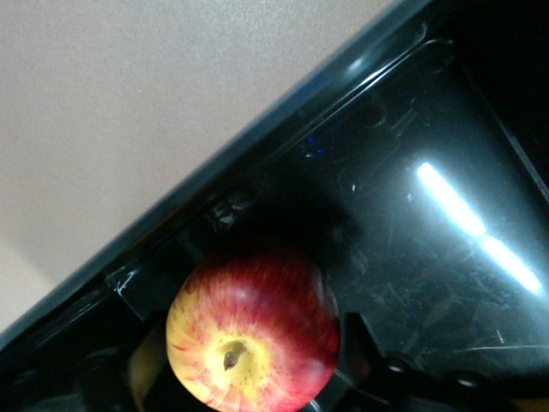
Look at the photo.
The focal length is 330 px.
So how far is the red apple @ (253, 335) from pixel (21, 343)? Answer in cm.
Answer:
15.2 cm
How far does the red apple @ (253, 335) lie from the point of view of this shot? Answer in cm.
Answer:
11.7 cm
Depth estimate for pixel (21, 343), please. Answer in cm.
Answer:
18.3 cm
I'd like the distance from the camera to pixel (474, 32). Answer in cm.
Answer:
13.9 cm
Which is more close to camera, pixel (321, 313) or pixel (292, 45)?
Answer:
Pixel (321, 313)
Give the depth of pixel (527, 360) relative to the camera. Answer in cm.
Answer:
17.8 cm
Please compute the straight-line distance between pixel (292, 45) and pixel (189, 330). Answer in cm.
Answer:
13.0 cm
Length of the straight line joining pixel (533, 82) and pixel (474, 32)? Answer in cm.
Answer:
3.4 cm
